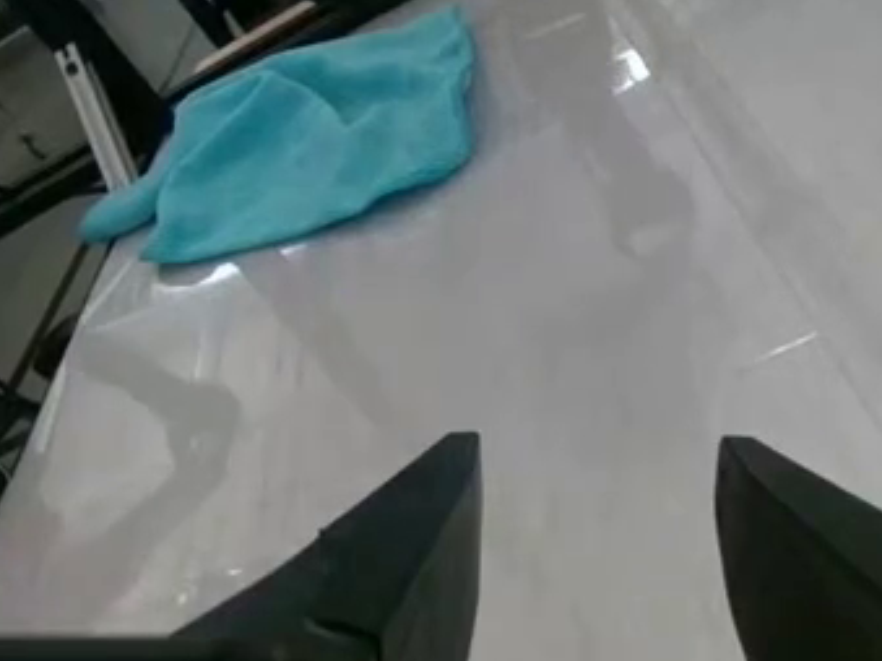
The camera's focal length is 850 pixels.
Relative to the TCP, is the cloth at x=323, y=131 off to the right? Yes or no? No
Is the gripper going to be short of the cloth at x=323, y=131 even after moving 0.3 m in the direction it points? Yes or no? Yes
